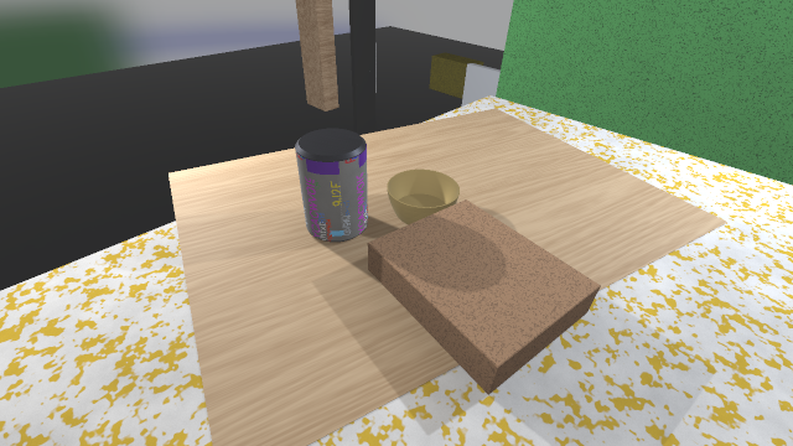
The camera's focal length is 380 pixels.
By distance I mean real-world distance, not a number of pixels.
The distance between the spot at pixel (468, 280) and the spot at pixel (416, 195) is 20 centimeters.
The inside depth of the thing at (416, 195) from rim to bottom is 3 centimeters.
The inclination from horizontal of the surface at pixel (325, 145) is 0°.
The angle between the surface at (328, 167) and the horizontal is 89°.
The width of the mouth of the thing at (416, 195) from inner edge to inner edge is 9 centimeters.
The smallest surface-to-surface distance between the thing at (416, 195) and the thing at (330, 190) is 3 centimeters.
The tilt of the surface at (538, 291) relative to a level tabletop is 0°.
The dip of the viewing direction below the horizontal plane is 37°.
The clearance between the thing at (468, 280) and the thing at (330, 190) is 5 centimeters.
